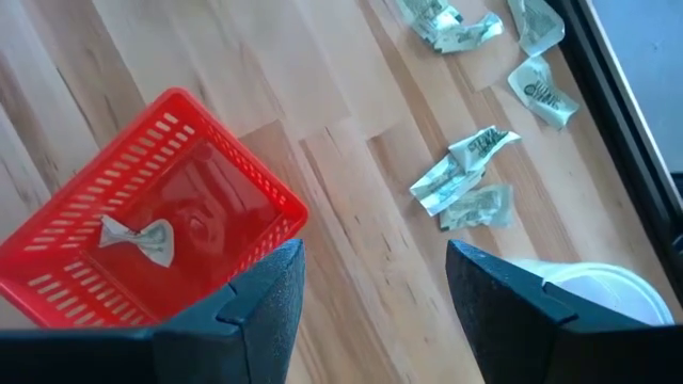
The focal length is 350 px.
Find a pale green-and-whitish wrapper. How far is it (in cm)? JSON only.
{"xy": [544, 99], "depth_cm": 28.5}
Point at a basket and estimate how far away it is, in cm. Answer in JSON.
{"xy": [176, 172], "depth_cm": 25.5}
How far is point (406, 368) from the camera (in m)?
0.277
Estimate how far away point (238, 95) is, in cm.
26.4
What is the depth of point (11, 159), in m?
0.247
